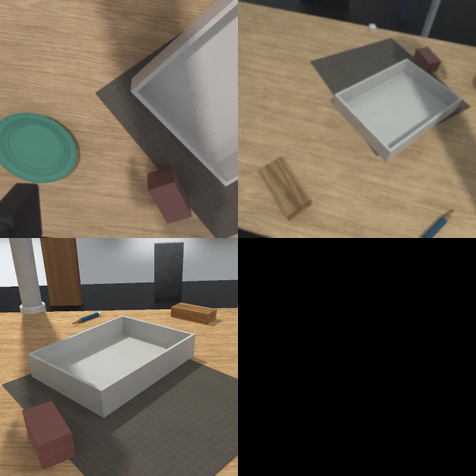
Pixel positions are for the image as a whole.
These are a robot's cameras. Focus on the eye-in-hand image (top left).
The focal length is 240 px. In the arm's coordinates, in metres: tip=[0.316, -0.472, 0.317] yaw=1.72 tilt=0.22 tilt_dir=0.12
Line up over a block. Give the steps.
Block: pixel (168, 195)
Spot straight below the gripper: (142, 51)
Error right in the picture ≈ 0.055 m
Error up in the picture ≈ -0.233 m
Picture right, in the arm's axes = (cos(yaw), sin(yaw)) = (cos(1.72), sin(1.72)) = (-0.149, 0.989)
Picture up, in the arm's axes = (-sin(yaw), cos(yaw)) = (-0.989, -0.149)
Move = error right × picture right + error up × picture up = 0.055 × (-0.149, 0.989) + (-0.233) × (-0.989, -0.149) = (0.222, 0.089) m
New position = tip + move = (0.316, -0.472) + (0.222, 0.089) = (0.538, -0.383) m
Length of the move = √(0.222² + 0.089²) = 0.239 m
Lined up before moving (within 0.02 m)? 0.239 ≥ 0.02, so no
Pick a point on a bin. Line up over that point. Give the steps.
Bin: pixel (228, 85)
Spot straight below the gripper: (142, 51)
Error right in the picture ≈ 0.132 m
Error up in the picture ≈ -0.046 m
Picture right, in the arm's axes = (cos(yaw), sin(yaw)) = (cos(1.72), sin(1.72)) = (-0.149, 0.989)
Picture up, in the arm's axes = (-sin(yaw), cos(yaw)) = (-0.989, -0.149)
Move = error right × picture right + error up × picture up = 0.132 × (-0.149, 0.989) + (-0.046) × (-0.989, -0.149) = (0.026, 0.137) m
New position = tip + move = (0.316, -0.472) + (0.026, 0.137) = (0.342, -0.335) m
Length of the move = √(0.026² + 0.137²) = 0.139 m
Lined up before moving (within 0.02 m)? 0.139 ≥ 0.02, so no
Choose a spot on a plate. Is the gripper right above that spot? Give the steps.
Plate: pixel (33, 148)
Spot straight below the gripper: (142, 51)
Error right in the picture ≈ -0.185 m
Error up in the picture ≈ -0.173 m
Picture right, in the arm's axes = (cos(yaw), sin(yaw)) = (cos(1.72), sin(1.72)) = (-0.149, 0.989)
Picture up, in the arm's axes = (-sin(yaw), cos(yaw)) = (-0.989, -0.149)
Move = error right × picture right + error up × picture up = -0.185 × (-0.149, 0.989) + (-0.173) × (-0.989, -0.149) = (0.199, -0.157) m
New position = tip + move = (0.316, -0.472) + (0.199, -0.157) = (0.515, -0.629) m
Length of the move = √(0.199² + (-0.157)²) = 0.253 m
Lined up (within 0.02 m)? 0.253 ≥ 0.02, so no
